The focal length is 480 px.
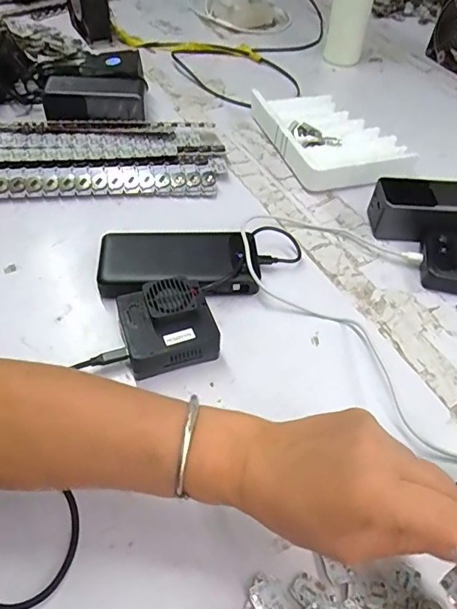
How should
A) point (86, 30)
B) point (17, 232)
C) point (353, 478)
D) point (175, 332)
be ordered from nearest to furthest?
point (353, 478), point (175, 332), point (17, 232), point (86, 30)

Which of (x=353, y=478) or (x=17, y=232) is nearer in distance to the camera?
(x=353, y=478)

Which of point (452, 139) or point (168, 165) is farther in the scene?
point (452, 139)

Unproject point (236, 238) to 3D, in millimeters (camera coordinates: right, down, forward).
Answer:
(9, -70, 500)

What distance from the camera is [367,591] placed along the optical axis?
311 mm

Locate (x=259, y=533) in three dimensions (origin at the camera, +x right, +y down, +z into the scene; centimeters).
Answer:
(2.2, 16.0, 33.3)

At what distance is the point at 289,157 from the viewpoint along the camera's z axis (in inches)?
24.90

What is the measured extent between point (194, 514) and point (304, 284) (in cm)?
25.0

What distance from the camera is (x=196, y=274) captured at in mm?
454

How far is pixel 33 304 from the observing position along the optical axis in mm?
457

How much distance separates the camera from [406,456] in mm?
238

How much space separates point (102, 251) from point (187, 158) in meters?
0.194

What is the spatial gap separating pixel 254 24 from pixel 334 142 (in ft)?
1.647

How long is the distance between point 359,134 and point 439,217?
19.7 centimetres

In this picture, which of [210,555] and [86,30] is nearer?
[210,555]

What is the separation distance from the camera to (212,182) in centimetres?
58.4

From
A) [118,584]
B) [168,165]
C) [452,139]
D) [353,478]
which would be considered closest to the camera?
[353,478]

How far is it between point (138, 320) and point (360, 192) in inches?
13.45

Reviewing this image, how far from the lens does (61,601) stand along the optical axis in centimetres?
30.2

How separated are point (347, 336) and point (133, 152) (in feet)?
1.132

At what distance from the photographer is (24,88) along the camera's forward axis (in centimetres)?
69.7

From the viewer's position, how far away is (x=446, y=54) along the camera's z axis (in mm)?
871

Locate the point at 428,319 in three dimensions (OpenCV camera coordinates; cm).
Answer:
(19.8, 1.5, 47.4)
